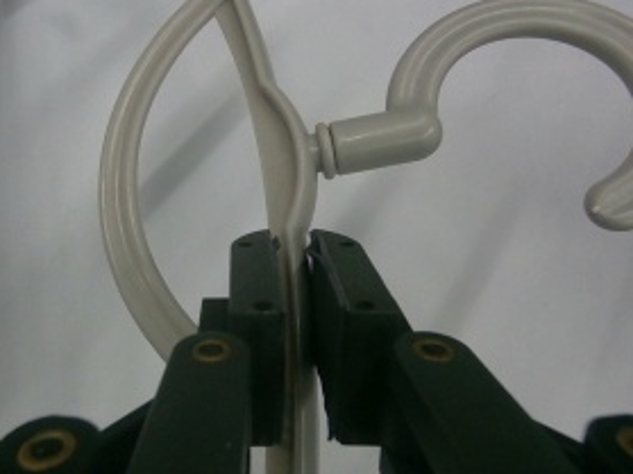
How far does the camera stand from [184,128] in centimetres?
19.0

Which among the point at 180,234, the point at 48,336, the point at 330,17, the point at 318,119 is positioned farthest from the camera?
the point at 330,17

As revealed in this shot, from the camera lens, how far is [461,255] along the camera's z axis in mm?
226

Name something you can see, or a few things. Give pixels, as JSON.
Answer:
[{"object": "pale grey hanger", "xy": [277, 137]}]

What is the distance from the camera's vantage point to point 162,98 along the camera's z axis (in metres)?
0.190

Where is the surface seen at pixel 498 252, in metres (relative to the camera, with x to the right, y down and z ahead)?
(0.081, 0.007, 0.235)

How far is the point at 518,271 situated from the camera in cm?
23.6

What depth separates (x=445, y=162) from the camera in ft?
0.788

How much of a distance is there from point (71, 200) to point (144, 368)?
0.209ft

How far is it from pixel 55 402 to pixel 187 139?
10.5 cm

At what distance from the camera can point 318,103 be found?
0.221m

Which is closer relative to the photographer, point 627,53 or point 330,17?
point 627,53

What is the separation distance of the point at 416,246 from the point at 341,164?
0.132 meters

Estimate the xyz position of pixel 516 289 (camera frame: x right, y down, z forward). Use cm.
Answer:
(8.8, 2.3, 23.2)

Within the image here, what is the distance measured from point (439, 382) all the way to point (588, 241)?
0.754ft

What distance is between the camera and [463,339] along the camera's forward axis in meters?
0.212

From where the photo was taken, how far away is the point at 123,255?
9.0 centimetres
